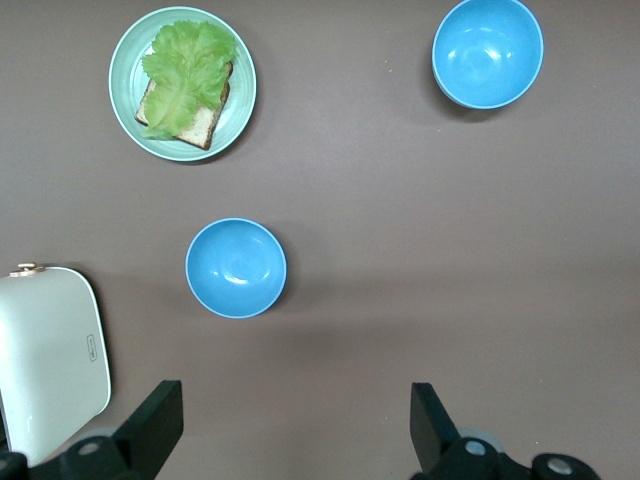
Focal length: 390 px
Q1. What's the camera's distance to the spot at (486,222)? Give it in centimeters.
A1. Depth: 54.2 centimeters.

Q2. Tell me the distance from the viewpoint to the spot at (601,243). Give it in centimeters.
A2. I'd say 53.9 centimeters.

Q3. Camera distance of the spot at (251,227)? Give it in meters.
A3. 0.523 meters from the camera.

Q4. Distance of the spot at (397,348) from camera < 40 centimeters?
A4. no

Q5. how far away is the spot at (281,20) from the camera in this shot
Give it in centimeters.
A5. Close to 52.3 centimeters.

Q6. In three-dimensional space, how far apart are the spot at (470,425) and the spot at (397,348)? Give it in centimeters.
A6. Estimated: 16.4 centimeters.

